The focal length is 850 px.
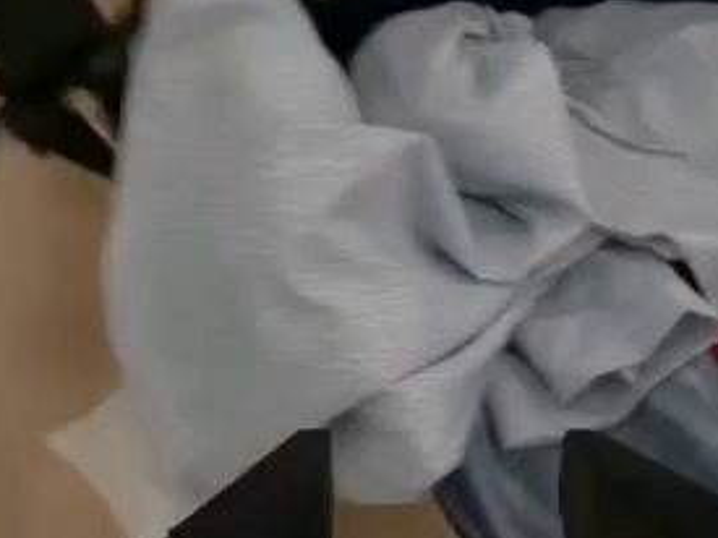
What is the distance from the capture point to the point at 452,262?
0.250 m

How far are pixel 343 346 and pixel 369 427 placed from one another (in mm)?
22

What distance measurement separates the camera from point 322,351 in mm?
219

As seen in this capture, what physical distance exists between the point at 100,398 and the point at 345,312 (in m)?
0.322

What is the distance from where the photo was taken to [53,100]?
40.3 cm

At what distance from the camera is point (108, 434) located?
491 millimetres

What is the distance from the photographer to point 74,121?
1.352 feet

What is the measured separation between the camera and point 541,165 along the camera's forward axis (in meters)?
0.284

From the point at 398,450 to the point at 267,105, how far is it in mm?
108

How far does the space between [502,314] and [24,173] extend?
41.1 cm

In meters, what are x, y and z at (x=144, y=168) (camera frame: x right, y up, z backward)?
(-0.064, 0.030, -0.256)

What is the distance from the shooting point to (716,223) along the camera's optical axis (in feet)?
1.130

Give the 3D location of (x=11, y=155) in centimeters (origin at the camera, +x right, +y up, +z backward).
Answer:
(-22.8, 7.4, -56.1)

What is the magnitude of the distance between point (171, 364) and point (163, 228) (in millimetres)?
41

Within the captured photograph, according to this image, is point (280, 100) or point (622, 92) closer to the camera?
point (280, 100)

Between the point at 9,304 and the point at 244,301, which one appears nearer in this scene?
the point at 244,301

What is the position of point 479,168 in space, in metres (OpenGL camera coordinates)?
(0.040, 0.033, -0.285)

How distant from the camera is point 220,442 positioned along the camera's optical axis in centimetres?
22.1

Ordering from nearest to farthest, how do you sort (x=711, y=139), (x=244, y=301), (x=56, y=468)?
(x=244, y=301) < (x=711, y=139) < (x=56, y=468)

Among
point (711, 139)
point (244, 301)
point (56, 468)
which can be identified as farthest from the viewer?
point (56, 468)

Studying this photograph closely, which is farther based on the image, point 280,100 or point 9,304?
point 9,304

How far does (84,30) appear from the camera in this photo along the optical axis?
394 millimetres

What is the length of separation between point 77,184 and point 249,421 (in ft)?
1.257
